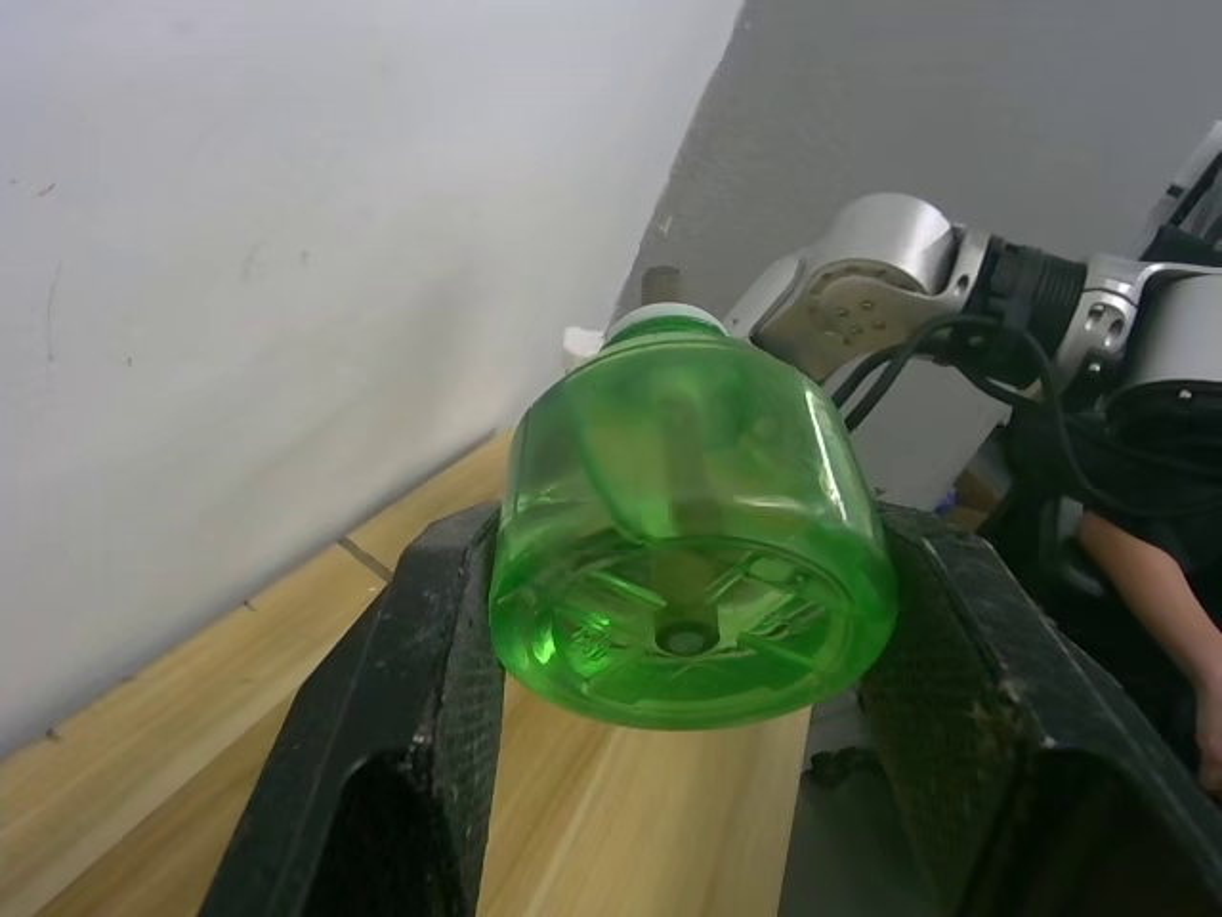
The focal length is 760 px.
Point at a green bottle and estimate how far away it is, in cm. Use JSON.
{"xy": [694, 577], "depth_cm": 7.7}
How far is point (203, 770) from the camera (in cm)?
29.2
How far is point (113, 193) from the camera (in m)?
0.21
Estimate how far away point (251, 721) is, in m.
0.32
